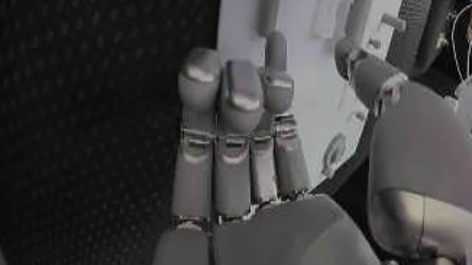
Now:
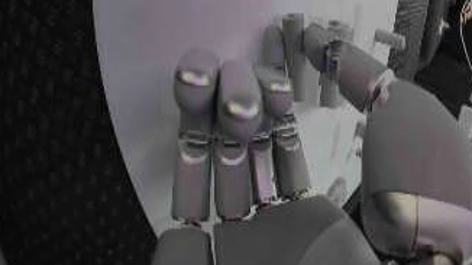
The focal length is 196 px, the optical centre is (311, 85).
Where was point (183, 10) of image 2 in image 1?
out of view
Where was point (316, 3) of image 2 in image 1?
out of view
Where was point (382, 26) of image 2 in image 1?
[386, 13]
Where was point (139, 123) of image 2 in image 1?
[230, 9]
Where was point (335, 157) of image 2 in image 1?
[338, 109]
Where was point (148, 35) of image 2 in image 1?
out of view
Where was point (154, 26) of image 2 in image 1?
out of view
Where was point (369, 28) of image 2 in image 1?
[377, 9]
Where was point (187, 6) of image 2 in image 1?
out of view
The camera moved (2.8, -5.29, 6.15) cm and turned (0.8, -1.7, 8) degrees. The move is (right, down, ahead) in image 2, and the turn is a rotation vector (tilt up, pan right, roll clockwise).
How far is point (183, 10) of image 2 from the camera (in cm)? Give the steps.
Match in image 1: out of view, so can't triangulate
Depth ≈ 8.7 cm
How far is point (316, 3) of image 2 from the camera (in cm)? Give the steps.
Match in image 1: out of view, so can't triangulate
Depth ≈ 16.2 cm
